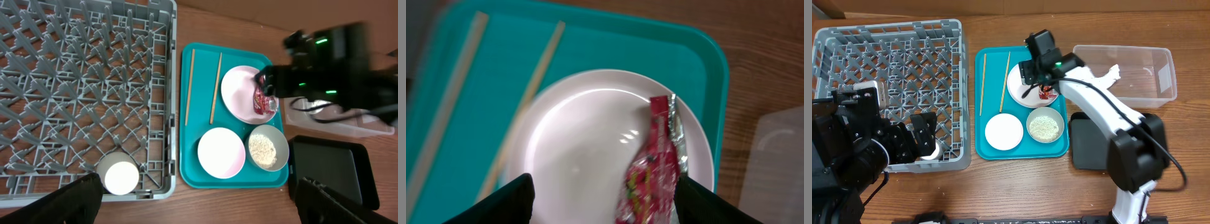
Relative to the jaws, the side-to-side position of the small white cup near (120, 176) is 0.135m left.
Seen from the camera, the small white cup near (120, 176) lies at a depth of 0.343m.
